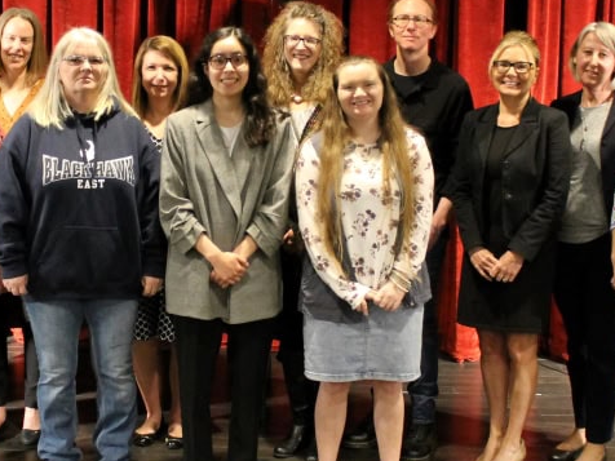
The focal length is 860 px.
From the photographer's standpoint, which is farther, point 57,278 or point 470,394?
point 470,394

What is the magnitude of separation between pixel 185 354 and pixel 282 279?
0.39 m

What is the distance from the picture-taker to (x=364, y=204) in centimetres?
257

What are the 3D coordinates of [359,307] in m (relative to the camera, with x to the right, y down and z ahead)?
(0.15, 0.23, 2.56)

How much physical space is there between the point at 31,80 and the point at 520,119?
5.93 ft

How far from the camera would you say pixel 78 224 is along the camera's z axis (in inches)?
101

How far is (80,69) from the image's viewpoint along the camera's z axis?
2582 millimetres

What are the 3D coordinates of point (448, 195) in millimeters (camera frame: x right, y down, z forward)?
(490, -122, 3038)

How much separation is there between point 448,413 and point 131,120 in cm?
189

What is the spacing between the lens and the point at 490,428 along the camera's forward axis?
3.26 meters

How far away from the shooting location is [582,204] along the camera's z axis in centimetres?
296

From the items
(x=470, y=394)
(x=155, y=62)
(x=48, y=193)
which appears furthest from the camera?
(x=470, y=394)

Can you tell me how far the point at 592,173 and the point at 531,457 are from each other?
1060 mm

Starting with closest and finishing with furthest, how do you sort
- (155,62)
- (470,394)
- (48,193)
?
(48,193)
(155,62)
(470,394)

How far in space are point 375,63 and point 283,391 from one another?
1844mm

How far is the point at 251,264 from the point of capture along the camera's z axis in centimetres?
260

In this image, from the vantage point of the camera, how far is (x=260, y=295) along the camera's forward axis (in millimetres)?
2606

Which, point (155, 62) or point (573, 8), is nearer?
point (155, 62)

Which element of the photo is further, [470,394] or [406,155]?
[470,394]

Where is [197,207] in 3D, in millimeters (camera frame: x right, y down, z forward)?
(-337, -71, 2592)

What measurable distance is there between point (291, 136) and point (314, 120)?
15cm

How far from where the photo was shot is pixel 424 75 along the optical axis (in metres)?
3.18

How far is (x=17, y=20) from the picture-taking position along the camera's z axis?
316 centimetres
